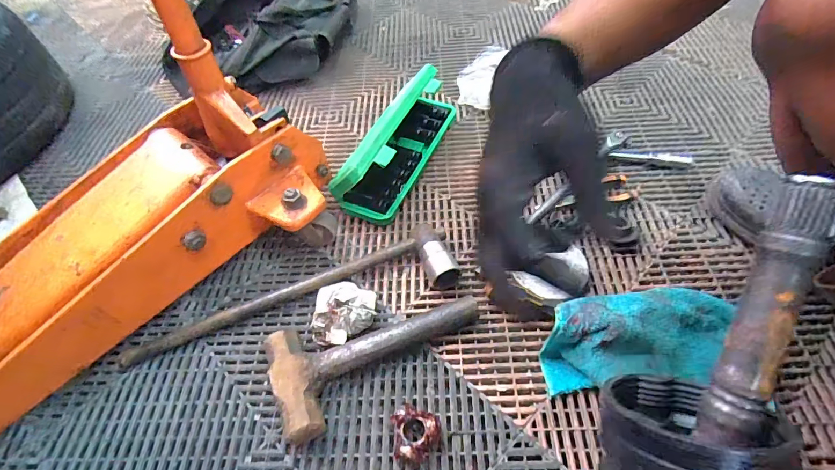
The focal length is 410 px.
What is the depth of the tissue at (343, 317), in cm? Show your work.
Edges: (313, 313), (376, 313)
Real size ≈ 8.3 cm
Apparent size = 376 − 313 = 63 px
Distance = focal length × real size ÷ apparent size = 410 × 8.3 ÷ 63 = 54.0 cm
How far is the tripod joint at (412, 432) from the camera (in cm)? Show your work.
Edges: (411, 404), (411, 469)
Real size ≈ 7.2 cm
Apparent size = 469 − 404 = 65 px
Distance = focal length × real size ÷ apparent size = 410 × 7.2 ÷ 65 = 45.4 cm
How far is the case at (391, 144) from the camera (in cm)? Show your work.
Edges: (441, 82), (344, 212)
Real size ≈ 26.9 cm
Apparent size = √((441 − 344)² + (212 − 82)²) = 162 px
Distance = focal length × real size ÷ apparent size = 410 × 26.9 ÷ 162 = 68.1 cm
